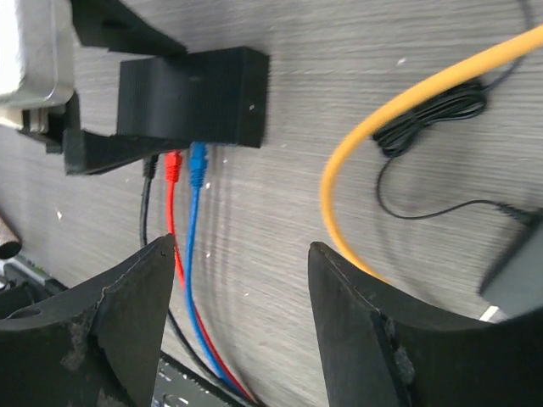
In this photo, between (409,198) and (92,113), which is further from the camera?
(92,113)

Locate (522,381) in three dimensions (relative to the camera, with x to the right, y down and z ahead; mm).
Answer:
(26, 18, 40)

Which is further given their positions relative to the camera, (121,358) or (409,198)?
(409,198)

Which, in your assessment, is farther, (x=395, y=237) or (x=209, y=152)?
(x=209, y=152)

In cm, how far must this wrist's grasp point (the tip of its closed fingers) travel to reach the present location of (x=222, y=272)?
17.6

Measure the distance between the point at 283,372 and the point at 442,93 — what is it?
9.14 inches

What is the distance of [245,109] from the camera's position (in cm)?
24.9

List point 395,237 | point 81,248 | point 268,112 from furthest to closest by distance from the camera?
point 81,248, point 268,112, point 395,237

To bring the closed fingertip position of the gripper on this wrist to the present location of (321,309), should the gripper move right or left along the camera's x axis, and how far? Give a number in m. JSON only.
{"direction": "right", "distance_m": 0.030}

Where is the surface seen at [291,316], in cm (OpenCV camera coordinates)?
(1.5, 8.7, 28.4)

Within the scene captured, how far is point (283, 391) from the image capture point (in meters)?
0.298

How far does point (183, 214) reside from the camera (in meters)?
0.333

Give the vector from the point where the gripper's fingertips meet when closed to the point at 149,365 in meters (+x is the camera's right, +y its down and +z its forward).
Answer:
(-0.024, 0.033, -0.038)

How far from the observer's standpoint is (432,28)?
0.203m

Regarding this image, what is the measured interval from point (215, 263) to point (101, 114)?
209 mm

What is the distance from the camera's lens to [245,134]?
0.254 metres

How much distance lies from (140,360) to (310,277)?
6.7 cm

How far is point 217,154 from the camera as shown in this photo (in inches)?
11.80

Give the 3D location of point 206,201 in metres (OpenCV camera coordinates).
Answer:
(-0.057, -0.002, 0.315)

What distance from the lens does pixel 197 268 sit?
0.334m

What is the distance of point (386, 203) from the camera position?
232 millimetres

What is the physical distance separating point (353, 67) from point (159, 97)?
0.153 m

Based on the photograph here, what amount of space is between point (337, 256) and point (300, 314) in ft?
0.562

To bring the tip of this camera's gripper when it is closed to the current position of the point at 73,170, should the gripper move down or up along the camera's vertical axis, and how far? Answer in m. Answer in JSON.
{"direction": "up", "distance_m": 0.034}

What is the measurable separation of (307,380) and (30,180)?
0.467 meters

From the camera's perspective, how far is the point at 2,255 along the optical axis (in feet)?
1.750

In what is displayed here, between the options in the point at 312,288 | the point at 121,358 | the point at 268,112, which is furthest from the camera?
the point at 268,112
